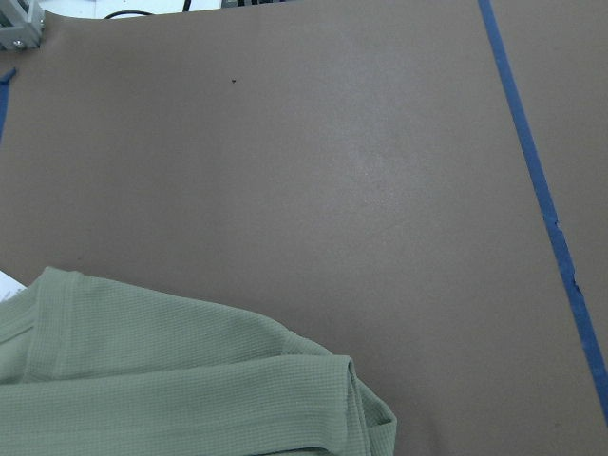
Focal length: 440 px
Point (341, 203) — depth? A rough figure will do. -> 31 centimetres.
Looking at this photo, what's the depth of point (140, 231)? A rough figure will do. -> 31 centimetres.
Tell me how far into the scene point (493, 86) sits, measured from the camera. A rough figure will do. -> 35 centimetres.
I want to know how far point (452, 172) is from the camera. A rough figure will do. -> 32 centimetres.
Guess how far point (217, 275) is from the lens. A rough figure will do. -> 29 centimetres.
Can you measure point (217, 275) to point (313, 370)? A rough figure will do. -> 9 centimetres.
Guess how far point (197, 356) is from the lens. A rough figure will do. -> 27 centimetres.
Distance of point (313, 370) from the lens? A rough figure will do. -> 26 centimetres.
